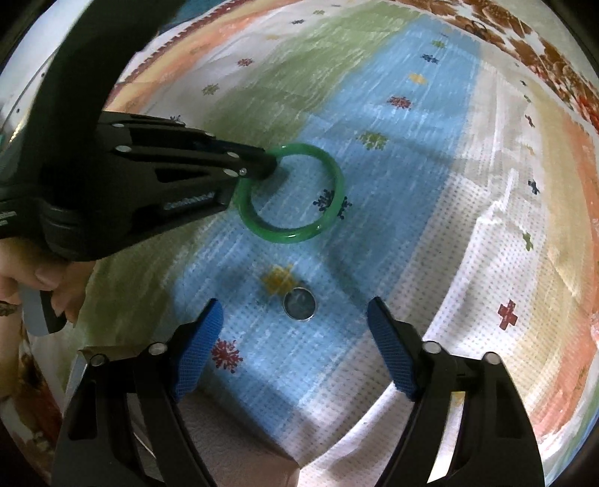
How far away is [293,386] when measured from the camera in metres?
0.116

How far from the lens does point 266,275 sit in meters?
0.137

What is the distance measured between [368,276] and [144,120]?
0.158 m

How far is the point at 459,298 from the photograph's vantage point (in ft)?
0.361

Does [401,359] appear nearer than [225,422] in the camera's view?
Yes

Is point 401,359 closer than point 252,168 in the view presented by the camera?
Yes

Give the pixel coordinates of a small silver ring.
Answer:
[299,304]

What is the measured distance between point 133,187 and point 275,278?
0.097 meters

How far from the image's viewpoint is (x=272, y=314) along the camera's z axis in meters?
0.131

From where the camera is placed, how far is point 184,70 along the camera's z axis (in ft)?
0.728

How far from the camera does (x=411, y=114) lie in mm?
150

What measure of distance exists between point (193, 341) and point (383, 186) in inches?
5.34

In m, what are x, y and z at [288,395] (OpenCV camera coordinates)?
(-0.006, 0.088, 0.114)

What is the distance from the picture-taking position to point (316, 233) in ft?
0.451

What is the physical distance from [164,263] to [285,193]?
0.100 m

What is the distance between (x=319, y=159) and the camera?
5.95 inches

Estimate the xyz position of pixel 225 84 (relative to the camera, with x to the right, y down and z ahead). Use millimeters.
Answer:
(-80, -173, 196)

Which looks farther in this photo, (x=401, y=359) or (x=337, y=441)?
(x=337, y=441)
